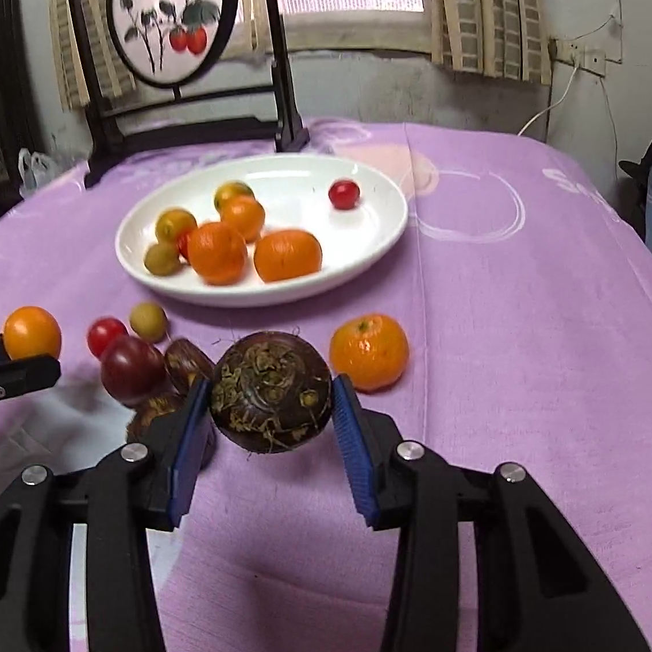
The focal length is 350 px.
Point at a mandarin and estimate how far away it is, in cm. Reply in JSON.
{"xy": [216, 248], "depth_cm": 23.8}
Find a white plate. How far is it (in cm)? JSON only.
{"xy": [289, 185], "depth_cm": 37.4}
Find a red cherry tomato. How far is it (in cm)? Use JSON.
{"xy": [104, 331], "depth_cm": 21.0}
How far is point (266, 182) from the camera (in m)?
0.382
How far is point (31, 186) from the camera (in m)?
1.023
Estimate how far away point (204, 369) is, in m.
0.168
